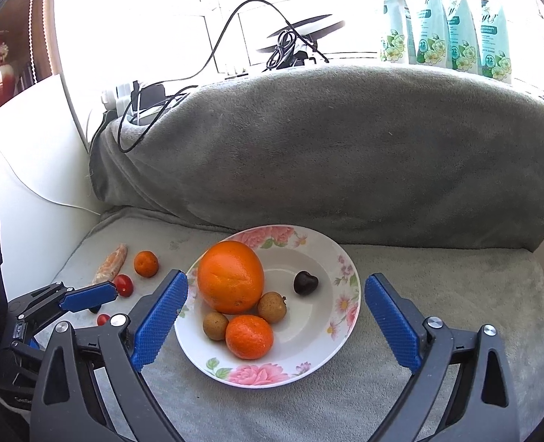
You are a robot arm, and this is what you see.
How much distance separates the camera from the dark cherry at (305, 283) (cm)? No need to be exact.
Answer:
21 centimetres
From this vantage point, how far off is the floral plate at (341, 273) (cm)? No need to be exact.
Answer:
20 centimetres
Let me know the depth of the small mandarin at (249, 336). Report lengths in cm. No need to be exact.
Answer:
16 centimetres
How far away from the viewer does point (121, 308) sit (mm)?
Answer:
244 millimetres
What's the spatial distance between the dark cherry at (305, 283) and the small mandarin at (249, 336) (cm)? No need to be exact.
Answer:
8 centimetres
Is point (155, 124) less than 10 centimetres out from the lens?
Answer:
no
